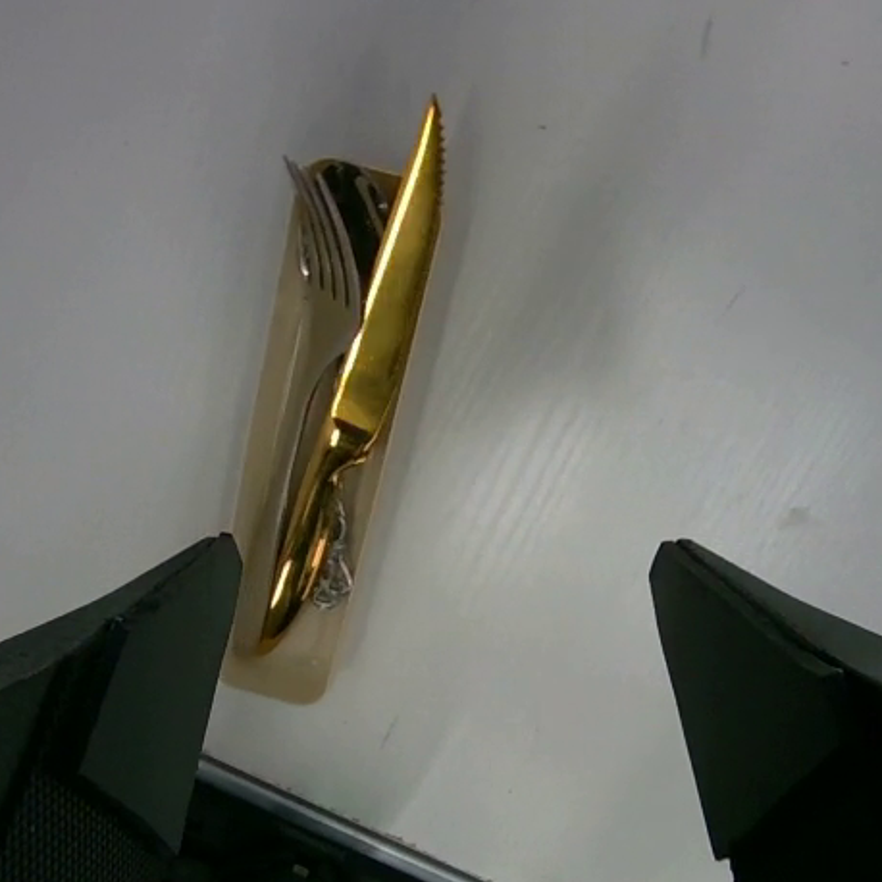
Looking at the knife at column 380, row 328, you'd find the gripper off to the right in this shot.
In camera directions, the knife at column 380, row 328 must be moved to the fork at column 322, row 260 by 0.8 inches left, 0.9 inches up and 0.1 inches forward.
